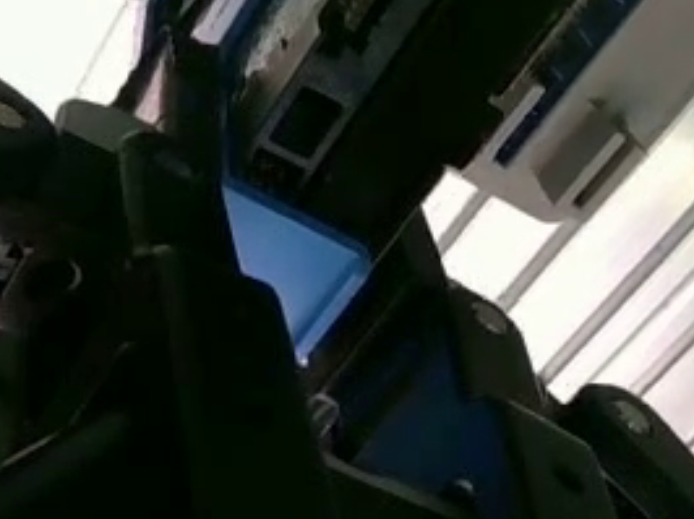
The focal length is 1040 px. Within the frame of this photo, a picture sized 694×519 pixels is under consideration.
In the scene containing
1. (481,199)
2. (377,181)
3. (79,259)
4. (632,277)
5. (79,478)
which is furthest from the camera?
(632,277)

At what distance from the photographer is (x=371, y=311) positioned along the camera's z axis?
0.136 m

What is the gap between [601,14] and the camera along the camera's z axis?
358mm

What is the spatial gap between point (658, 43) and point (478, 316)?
0.927 ft

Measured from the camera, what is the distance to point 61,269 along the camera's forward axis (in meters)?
0.107

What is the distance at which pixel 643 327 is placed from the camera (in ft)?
1.510

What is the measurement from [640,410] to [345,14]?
59mm

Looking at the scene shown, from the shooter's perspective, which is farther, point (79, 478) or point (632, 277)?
point (632, 277)

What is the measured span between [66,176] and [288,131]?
0.100 ft

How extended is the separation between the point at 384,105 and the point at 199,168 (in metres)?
0.025

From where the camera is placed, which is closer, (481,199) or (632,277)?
(481,199)

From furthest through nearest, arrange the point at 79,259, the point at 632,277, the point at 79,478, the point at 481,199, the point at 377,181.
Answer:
the point at 632,277
the point at 481,199
the point at 377,181
the point at 79,259
the point at 79,478

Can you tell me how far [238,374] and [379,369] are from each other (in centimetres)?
4.9

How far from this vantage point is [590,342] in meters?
0.462

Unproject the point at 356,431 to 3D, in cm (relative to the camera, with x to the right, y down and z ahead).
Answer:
(0.1, 2.1, 12.9)

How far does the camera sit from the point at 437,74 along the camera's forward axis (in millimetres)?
125

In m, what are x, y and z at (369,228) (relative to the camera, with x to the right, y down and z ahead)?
(0.003, -0.004, 0.134)

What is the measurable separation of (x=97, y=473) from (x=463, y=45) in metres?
0.069

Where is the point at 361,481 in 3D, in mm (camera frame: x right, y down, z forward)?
(1, 19, 93)

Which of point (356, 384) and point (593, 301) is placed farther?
point (593, 301)

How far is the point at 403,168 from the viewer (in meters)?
0.130

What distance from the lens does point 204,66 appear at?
5.53 inches

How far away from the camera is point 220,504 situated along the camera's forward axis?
71mm
